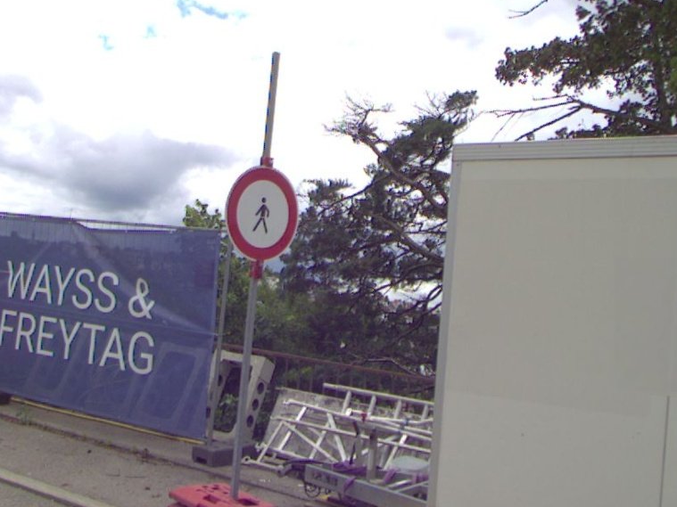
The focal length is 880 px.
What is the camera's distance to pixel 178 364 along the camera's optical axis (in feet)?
25.1

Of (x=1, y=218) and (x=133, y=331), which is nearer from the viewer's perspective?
(x=133, y=331)

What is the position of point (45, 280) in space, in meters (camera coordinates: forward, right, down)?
(8.53, -2.93, 0.25)

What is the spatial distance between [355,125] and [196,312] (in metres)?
4.68

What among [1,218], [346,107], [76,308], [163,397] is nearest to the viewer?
[163,397]

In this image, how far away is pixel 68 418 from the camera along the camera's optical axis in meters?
8.66

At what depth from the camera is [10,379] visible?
8645mm

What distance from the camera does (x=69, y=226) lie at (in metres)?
8.48

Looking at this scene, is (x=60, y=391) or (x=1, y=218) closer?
(x=60, y=391)

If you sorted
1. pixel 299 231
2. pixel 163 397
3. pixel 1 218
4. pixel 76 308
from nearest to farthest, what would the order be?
pixel 299 231 → pixel 163 397 → pixel 76 308 → pixel 1 218

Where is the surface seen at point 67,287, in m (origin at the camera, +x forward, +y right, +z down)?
(8.37, -2.65, 0.32)

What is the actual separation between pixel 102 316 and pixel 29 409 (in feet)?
4.46

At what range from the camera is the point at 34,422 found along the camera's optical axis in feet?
27.1

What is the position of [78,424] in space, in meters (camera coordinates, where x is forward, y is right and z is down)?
(8.44, -2.57, 1.63)

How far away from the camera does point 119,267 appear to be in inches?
320

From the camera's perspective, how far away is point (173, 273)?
304 inches

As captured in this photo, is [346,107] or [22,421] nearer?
[22,421]

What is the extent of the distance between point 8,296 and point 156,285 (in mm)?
2003

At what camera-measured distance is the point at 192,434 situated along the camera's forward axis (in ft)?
24.8

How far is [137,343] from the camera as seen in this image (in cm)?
790

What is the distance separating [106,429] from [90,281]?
55.9 inches

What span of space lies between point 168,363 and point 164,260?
0.90 metres

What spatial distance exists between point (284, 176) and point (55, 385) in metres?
3.95
